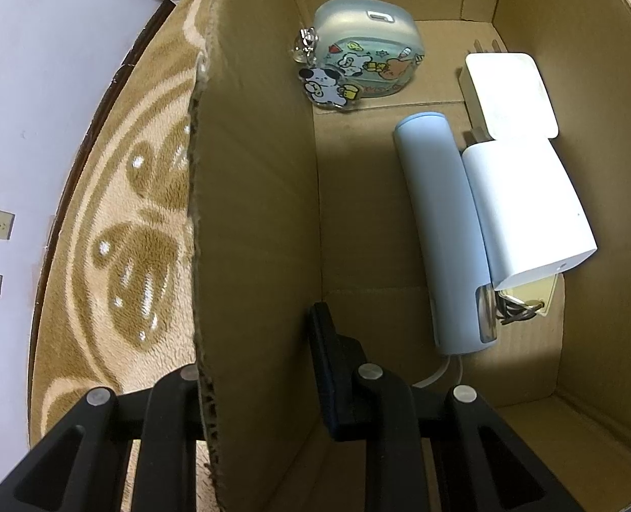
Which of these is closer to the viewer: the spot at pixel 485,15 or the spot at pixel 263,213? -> The spot at pixel 263,213
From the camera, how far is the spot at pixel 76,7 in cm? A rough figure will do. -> 51 cm
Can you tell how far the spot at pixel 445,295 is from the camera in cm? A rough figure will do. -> 13 cm
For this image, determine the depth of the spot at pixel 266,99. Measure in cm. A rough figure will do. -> 10 cm
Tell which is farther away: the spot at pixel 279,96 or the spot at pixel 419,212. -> The spot at pixel 419,212
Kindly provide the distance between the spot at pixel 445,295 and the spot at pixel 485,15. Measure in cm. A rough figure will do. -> 19 cm
